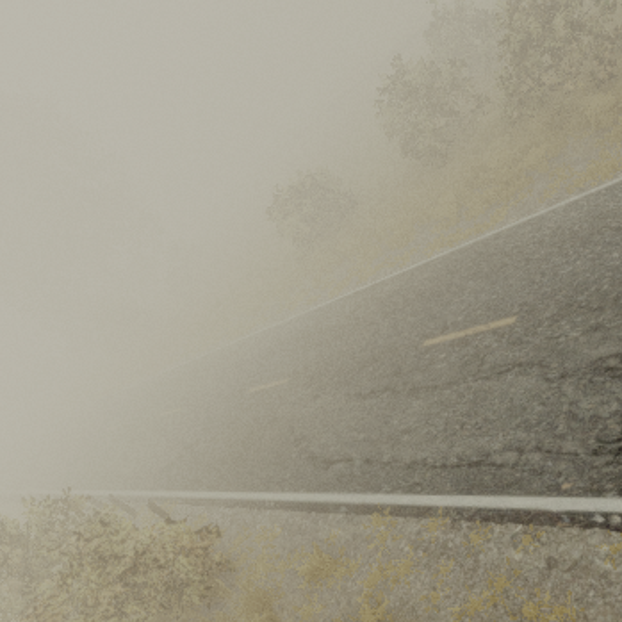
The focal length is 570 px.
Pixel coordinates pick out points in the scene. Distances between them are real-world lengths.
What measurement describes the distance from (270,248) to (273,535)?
76.6ft

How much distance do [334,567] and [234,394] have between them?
9.97m

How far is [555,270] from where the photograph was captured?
10.1 m

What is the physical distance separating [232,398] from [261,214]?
28.4 m

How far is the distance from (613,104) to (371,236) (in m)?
9.06

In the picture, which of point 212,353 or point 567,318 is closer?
point 567,318

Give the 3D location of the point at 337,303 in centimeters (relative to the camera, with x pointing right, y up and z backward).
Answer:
(86, 13, -1763)

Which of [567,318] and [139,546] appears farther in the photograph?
[139,546]

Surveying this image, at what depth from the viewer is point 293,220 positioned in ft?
78.7

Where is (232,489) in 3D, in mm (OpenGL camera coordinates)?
(-1879, -4315, -13379)

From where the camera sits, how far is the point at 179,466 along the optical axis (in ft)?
56.5

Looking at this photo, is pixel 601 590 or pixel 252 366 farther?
pixel 252 366

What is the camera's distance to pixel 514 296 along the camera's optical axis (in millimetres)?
10442

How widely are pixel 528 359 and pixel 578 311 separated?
1063 millimetres

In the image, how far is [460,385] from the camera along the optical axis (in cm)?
956

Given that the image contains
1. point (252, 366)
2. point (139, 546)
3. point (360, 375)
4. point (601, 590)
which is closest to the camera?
point (601, 590)

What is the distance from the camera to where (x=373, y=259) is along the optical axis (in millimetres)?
18742

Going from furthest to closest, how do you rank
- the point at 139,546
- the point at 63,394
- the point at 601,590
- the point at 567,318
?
1. the point at 63,394
2. the point at 139,546
3. the point at 567,318
4. the point at 601,590

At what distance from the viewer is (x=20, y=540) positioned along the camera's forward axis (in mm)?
12062

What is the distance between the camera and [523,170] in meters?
15.1
